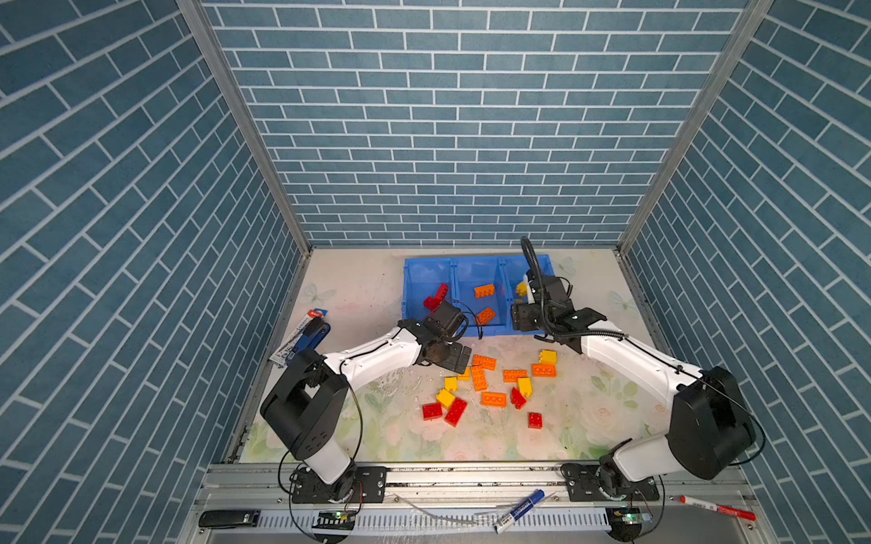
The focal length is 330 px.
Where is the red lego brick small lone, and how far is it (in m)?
(534, 420), 0.836 m
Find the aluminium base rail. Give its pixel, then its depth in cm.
(429, 503), 74.1 cm
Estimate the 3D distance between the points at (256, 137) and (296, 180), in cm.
16.4
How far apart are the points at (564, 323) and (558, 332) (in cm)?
2.2
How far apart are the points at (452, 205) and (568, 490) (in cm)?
86.2
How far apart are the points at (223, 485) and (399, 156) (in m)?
0.945
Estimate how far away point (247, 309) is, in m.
0.927
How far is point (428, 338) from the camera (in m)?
0.632
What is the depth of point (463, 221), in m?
1.203
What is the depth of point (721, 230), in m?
0.832
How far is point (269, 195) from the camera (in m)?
1.052
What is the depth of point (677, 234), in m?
0.998
